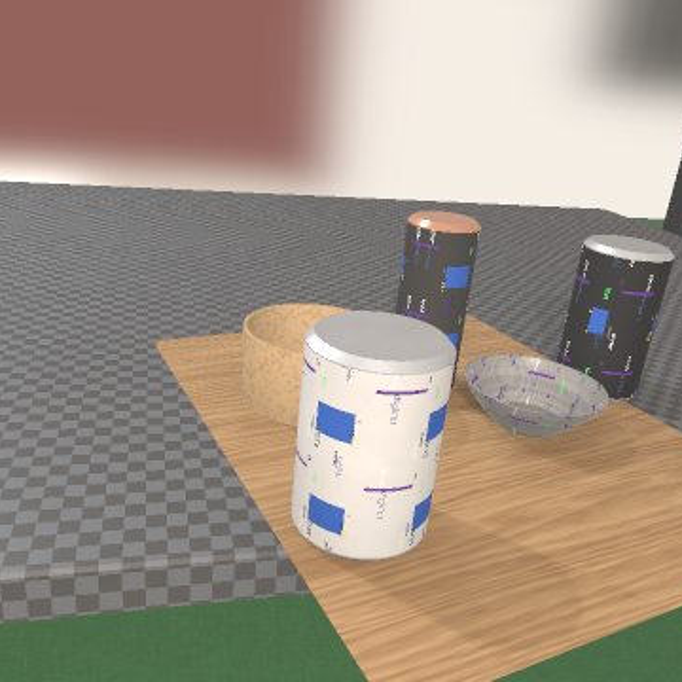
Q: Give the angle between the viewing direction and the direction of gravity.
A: about 68 deg
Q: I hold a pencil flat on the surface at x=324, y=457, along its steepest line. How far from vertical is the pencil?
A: about 0 deg
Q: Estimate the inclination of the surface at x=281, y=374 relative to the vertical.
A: about 0 deg
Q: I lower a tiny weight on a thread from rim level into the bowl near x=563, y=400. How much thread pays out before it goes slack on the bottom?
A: about 2.9 cm
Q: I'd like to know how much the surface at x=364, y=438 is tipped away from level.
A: about 90 deg
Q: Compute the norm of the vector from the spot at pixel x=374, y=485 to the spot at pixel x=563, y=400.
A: about 24.8 cm
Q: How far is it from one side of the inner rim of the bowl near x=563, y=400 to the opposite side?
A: about 9.9 cm
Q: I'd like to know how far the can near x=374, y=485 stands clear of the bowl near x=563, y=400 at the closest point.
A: about 9.9 cm
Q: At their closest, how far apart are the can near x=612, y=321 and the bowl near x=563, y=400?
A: about 2.2 cm
